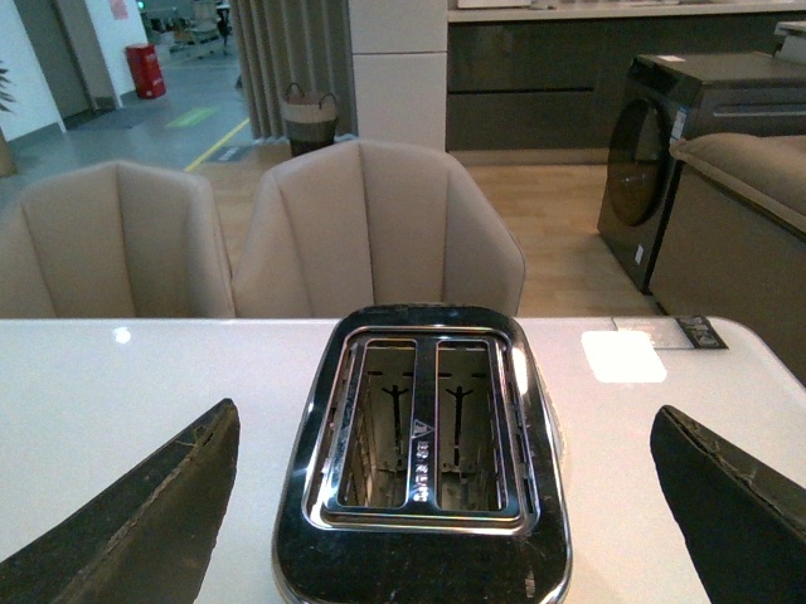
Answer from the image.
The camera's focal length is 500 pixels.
Input: From the camera, how far is the toaster at pixel (x=422, y=441), in millimeters? No need to be exact. Number only.
Output: 293
Input: Up or down, and how much, to bring the fingers in line with the toaster at pixel (x=422, y=441) in the wrist camera picture, in millimeters? No need to be exact.
Output: down: 144
